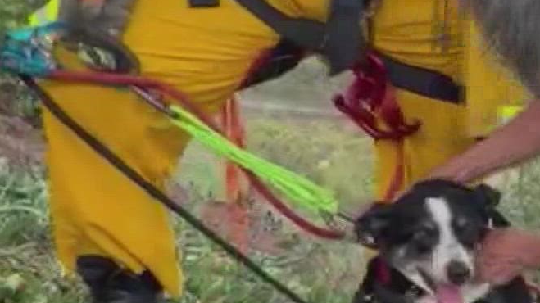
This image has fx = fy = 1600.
[INFO] Euclidean distance the green rope near 258,165 to the black leash near 174,206 (centimeters): 20
[INFO] the green rope near 258,165 camera range (centimeters): 325
[INFO] the black leash camera distance (centimeters): 330
[INFO] camera-to-spot at 515,300 distance (centimeters): 327
